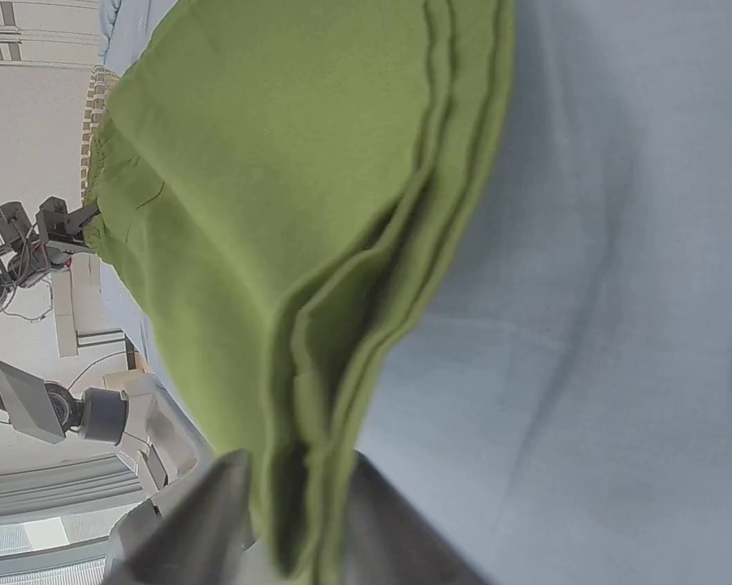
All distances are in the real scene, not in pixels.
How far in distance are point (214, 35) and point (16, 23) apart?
2.253 metres

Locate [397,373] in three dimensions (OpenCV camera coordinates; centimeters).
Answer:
(1.2, 3.1, 13.8)

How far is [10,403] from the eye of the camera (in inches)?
12.43

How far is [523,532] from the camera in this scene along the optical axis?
0.338 ft

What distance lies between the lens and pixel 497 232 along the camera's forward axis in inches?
4.16

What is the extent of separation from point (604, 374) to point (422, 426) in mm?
66

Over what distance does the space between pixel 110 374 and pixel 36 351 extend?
762mm

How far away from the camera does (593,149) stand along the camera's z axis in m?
0.084

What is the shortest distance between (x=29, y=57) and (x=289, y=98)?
2.668 meters

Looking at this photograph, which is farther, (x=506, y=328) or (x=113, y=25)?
(x=113, y=25)

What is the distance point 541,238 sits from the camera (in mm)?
97

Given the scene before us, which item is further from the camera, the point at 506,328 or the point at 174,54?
the point at 174,54

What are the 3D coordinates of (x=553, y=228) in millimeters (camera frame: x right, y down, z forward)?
(52, -17, 94)

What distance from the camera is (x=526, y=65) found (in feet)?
0.285

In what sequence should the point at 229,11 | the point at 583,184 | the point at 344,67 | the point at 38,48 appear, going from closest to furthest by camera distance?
the point at 583,184
the point at 344,67
the point at 229,11
the point at 38,48

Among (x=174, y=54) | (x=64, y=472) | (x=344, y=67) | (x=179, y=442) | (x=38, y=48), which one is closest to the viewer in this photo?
(x=344, y=67)

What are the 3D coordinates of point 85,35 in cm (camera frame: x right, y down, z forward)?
(-150.6, -147.7, 130.7)

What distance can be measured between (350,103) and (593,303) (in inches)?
3.89

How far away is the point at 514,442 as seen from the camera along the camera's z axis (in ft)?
0.349

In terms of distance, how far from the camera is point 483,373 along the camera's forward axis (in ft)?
0.371

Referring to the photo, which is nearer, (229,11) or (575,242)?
(575,242)

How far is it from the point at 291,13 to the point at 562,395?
170 mm

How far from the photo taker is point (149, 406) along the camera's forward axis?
440 mm
